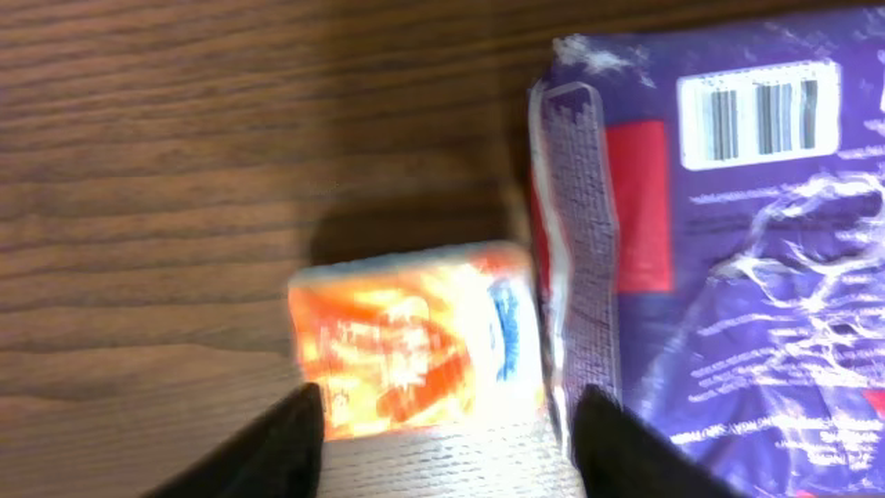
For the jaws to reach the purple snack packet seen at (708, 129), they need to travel 5.4 cm to the right, 5.4 cm up and 2.2 cm forward.
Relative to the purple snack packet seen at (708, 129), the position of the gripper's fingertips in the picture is lower.
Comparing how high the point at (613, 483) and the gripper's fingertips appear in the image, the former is lower.
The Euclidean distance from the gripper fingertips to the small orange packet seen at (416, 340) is 3.5 cm.
